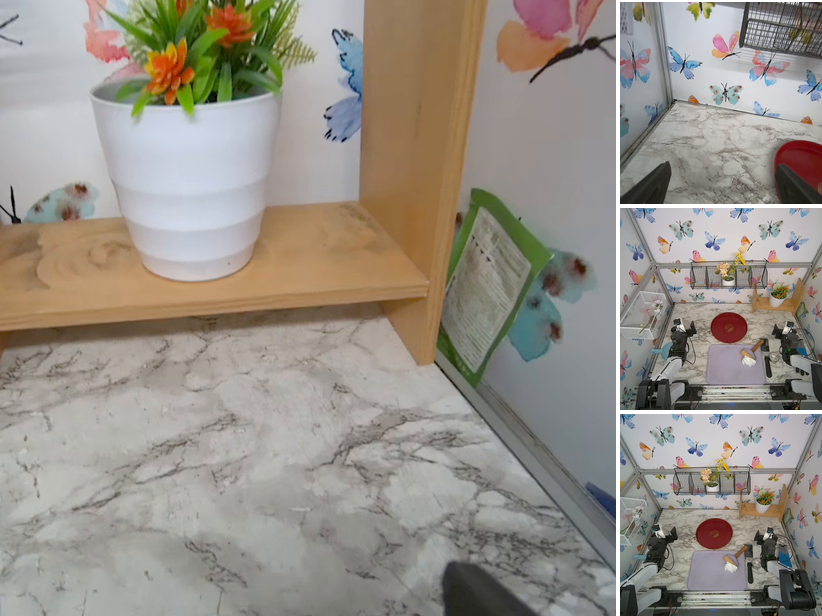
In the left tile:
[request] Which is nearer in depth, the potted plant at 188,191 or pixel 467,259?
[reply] The potted plant at 188,191.
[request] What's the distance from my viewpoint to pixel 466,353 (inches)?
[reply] Approximately 17.9 in.
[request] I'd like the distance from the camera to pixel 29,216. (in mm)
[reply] Approximately 404 mm.
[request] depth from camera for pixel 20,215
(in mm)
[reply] Approximately 400 mm.
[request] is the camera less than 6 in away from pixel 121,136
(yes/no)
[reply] No.
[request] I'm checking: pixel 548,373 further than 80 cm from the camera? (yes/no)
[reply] No.
